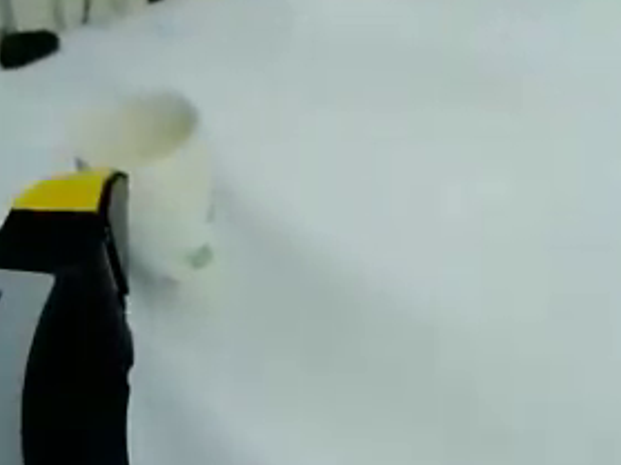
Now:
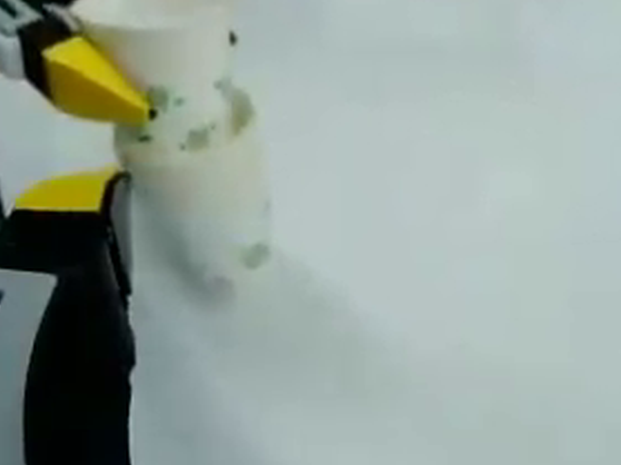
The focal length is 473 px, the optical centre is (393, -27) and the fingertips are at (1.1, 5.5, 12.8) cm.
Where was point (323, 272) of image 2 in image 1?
[309, 268]
